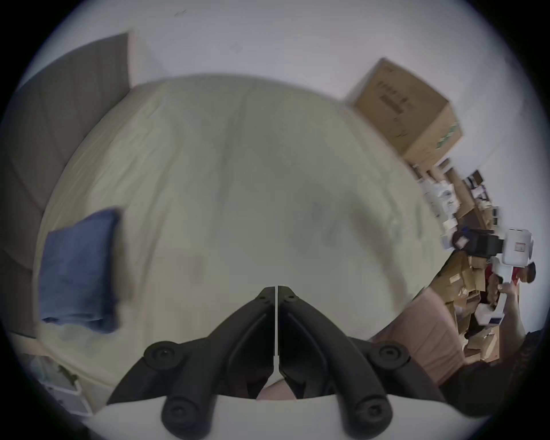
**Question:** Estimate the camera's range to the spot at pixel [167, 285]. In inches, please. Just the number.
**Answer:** 7

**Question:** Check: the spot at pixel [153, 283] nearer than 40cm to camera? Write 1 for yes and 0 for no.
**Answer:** 1

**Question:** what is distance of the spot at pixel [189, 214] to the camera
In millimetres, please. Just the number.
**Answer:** 251

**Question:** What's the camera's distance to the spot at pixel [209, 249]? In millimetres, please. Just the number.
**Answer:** 234

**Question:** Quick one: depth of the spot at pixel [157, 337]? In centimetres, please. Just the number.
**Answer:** 14

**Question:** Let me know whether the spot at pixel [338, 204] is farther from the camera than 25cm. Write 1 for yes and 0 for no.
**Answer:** 1

